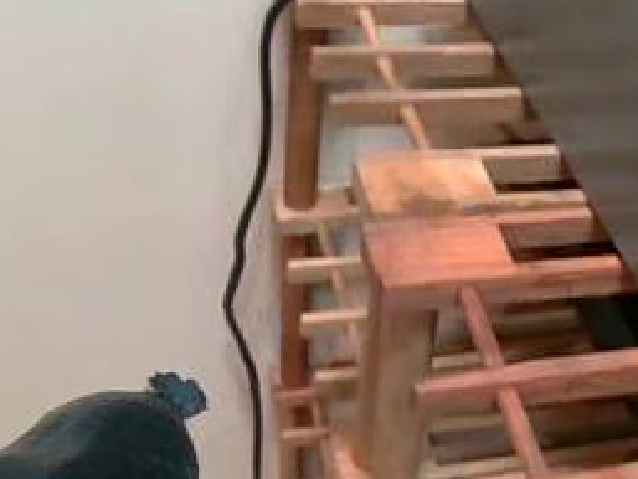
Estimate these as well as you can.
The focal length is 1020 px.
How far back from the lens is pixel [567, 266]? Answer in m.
0.363 m

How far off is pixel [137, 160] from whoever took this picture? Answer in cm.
64.0 cm

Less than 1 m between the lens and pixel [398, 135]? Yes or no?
Yes

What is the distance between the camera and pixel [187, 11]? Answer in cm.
58.2 cm

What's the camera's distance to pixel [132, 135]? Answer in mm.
628 mm

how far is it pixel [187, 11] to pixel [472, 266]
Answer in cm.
28.8 cm

